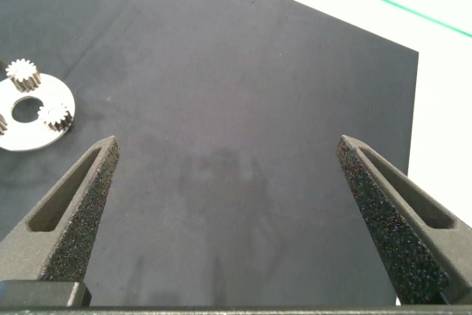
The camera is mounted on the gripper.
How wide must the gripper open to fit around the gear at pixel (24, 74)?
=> I'd say 5.2 centimeters.
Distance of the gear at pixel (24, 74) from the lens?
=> 43.6 centimeters from the camera.
